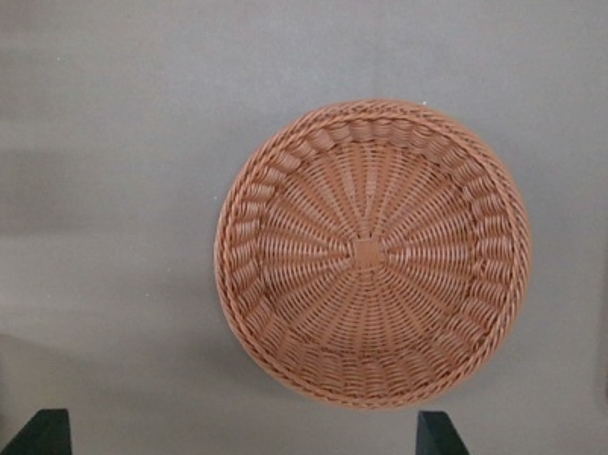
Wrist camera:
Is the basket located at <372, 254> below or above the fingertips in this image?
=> above
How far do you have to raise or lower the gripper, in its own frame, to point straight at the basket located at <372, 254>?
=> down by 1.6 in
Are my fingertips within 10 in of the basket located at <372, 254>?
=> no
